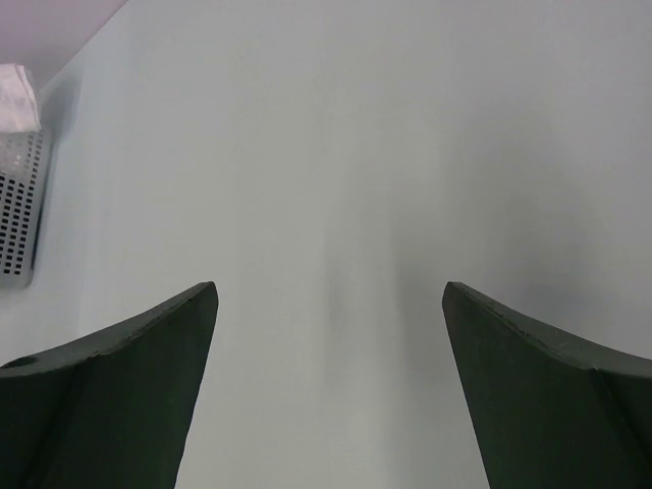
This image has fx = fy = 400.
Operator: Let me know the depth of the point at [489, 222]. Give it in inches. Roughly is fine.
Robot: 9 in
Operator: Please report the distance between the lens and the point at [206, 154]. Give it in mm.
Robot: 400 mm
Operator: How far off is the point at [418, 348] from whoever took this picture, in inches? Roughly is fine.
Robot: 9 in
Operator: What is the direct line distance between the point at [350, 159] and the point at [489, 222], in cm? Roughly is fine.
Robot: 11 cm
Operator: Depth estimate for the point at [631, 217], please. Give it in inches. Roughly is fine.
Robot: 7 in
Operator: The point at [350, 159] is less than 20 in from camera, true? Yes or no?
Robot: yes
